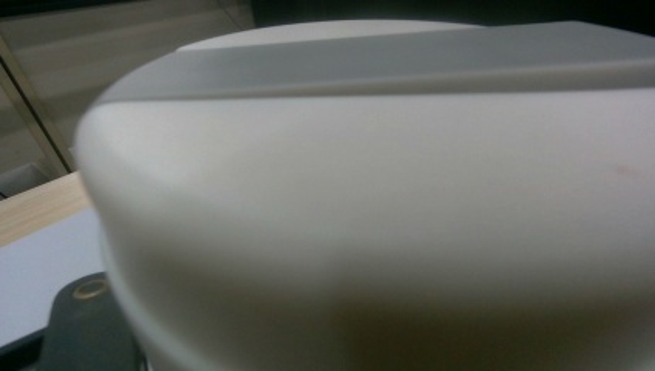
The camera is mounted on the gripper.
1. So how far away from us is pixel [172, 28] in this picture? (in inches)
It's roughly 51 inches from the lens.
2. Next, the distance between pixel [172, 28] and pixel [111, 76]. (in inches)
About 12 inches, straight-line.
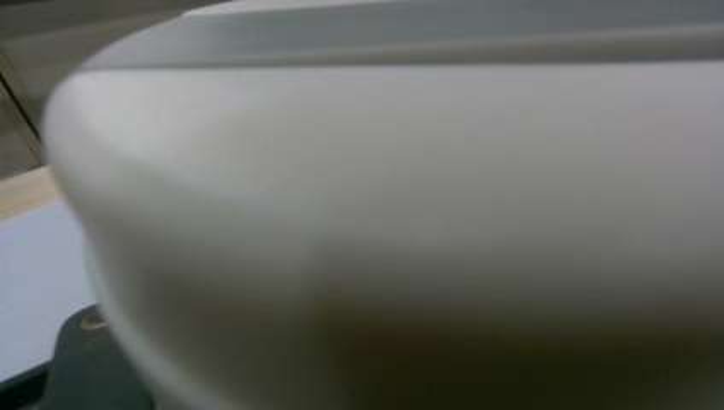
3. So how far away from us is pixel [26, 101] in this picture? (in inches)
It's roughly 41 inches from the lens.
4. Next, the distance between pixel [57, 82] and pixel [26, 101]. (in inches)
About 4 inches, straight-line.
